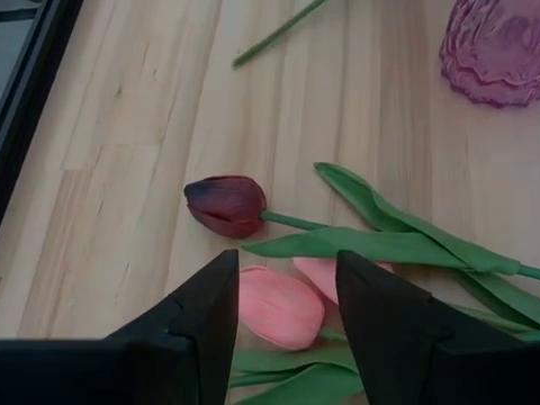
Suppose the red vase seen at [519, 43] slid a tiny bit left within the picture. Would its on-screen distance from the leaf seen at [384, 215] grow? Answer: no
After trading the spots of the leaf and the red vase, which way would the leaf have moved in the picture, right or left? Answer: right
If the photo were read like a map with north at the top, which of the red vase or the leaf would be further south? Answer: the leaf
